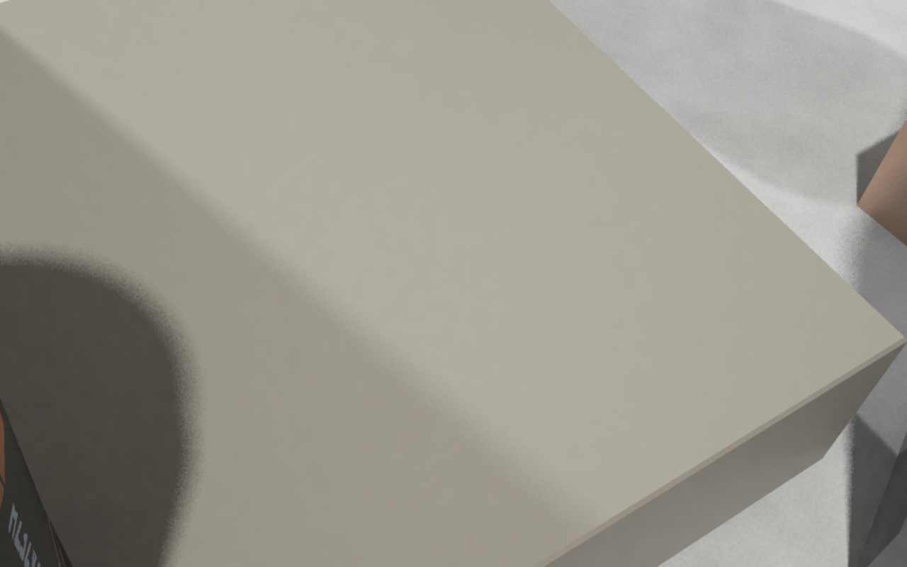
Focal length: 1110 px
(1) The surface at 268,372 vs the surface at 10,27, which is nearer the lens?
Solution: The surface at 268,372
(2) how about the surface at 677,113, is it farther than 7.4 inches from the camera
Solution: Yes
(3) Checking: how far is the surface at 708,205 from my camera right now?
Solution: 9.4 inches
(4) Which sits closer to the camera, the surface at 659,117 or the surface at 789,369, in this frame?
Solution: The surface at 789,369
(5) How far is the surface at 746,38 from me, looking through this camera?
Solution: 14.0 inches
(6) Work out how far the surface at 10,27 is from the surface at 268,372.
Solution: 4.4 inches
